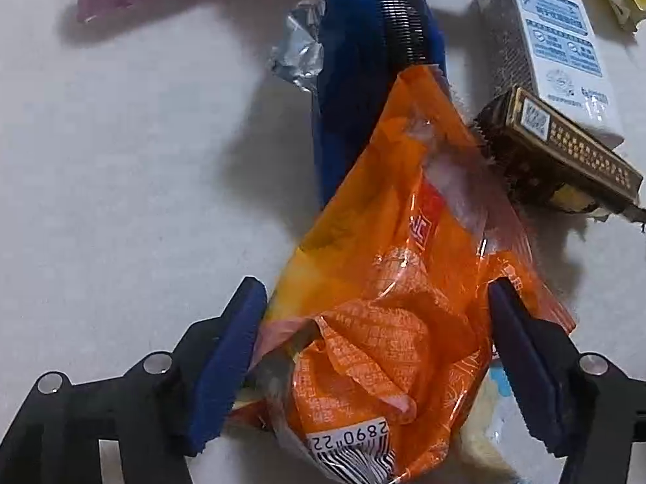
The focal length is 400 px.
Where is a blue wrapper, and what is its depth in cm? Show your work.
Location: (364, 23)
Edges: (322, 65), (445, 65)
Size in the image = 445 - 322 = 123 px
Real size ≈ 4.0 cm
Distance from the camera = focal length · real size / size in the image = 400 · 4.0 / 123 = 13.0 cm
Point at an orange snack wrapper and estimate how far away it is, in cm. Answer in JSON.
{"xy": [409, 282], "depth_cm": 9.9}
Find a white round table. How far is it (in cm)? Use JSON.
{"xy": [85, 172], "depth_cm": 13.0}
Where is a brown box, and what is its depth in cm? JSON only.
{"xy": [565, 159], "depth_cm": 12.8}
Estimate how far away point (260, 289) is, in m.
0.105
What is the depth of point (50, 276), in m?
0.113
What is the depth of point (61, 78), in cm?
13.8
